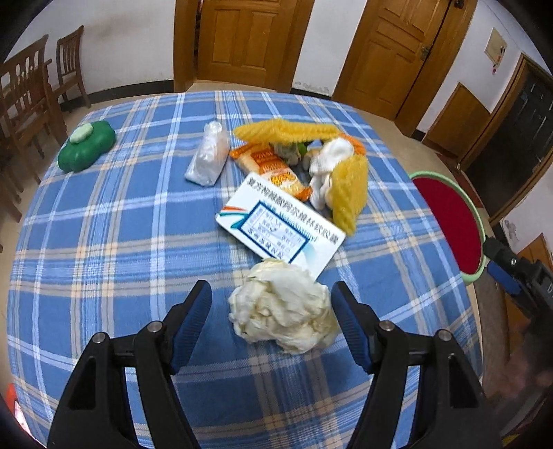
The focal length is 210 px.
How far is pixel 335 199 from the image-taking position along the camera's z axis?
0.15m

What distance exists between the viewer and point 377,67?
54.03 inches

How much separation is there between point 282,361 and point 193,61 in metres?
2.15

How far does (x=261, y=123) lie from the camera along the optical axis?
0.534ft

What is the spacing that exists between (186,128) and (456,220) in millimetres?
564

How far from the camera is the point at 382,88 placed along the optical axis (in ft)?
5.14

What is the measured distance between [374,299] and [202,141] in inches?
8.59

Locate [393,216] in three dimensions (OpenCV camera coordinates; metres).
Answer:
(0.140, -0.014, 0.221)

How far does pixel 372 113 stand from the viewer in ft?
5.99

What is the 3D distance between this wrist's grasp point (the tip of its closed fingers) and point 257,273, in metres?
0.02

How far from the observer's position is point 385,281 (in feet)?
0.57

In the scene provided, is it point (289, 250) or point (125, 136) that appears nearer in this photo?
point (289, 250)

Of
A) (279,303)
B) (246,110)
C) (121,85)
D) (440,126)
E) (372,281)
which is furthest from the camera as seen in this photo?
(440,126)

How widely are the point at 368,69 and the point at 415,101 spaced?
0.59m

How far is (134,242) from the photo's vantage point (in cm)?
15.3

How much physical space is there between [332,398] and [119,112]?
0.47 m

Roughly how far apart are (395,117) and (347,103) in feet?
2.07

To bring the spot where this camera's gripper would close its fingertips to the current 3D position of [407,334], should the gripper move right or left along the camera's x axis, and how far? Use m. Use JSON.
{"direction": "right", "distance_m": 0.056}

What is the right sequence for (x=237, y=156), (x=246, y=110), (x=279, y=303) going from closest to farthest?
(x=279, y=303), (x=237, y=156), (x=246, y=110)

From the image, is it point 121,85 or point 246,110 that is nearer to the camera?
point 246,110

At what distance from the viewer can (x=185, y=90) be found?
4.709ft

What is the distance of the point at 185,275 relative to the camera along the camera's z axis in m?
0.15

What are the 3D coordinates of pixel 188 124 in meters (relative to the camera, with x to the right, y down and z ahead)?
(-0.117, -0.142, 0.250)

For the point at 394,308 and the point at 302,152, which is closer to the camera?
the point at 394,308

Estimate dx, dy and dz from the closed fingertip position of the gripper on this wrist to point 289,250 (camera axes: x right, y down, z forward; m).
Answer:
(0.011, -0.019, 0.019)

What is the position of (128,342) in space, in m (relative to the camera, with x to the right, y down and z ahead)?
(-0.060, 0.047, 0.063)

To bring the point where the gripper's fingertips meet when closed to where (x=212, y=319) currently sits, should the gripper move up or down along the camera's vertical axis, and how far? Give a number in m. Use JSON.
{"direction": "down", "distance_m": 0.029}
